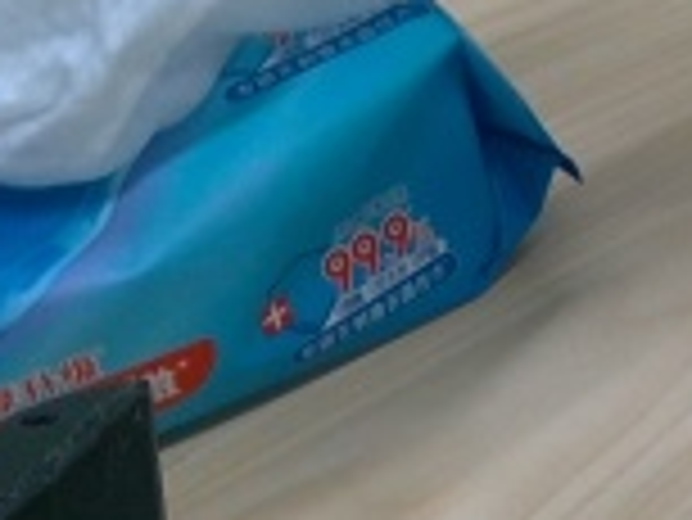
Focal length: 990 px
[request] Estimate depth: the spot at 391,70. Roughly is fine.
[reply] The depth is 18 centimeters.
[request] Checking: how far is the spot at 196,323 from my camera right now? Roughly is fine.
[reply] Looks like 17 centimeters.
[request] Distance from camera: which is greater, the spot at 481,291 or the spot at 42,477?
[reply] The spot at 481,291 is the farther one.
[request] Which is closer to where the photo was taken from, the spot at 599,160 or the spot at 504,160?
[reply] The spot at 504,160 is the nearer one.
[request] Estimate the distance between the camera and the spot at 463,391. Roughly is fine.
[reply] Roughly 20 centimeters from the viewpoint.
